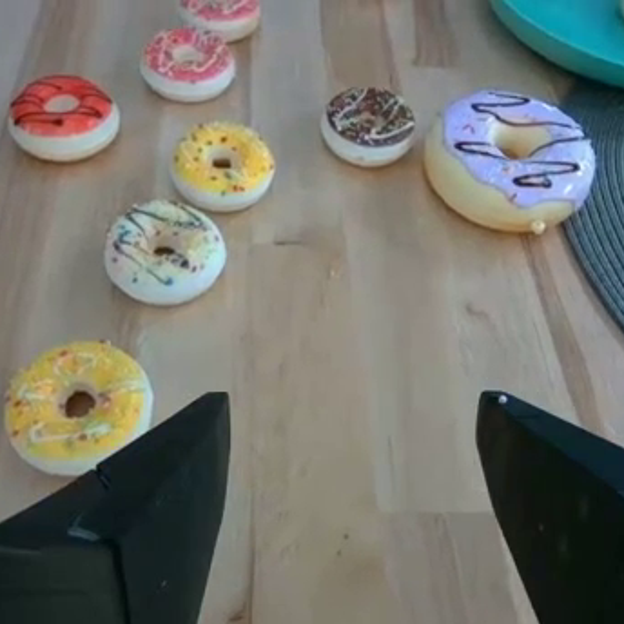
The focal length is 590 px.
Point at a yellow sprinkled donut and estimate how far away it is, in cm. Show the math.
Location: (224, 160)
Edges: (174, 157), (273, 177)
Apparent size = sqrt((273 - 174)^2 + (177 - 157)^2) = 101 px
True size: about 4.6 cm
Depth = focal length * true size / apparent size = 590 * 4.6 / 101 = 26.9 cm
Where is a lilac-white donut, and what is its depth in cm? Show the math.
Location: (508, 162)
Edges: (426, 139), (590, 185)
Apparent size = sqrt((590 - 426)^2 + (185 - 139)^2) = 170 px
True size: about 8.0 cm
Depth = focal length * true size / apparent size = 590 * 8.0 / 170 = 27.8 cm
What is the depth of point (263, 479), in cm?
21.2
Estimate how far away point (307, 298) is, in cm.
25.7
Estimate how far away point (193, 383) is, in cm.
23.0
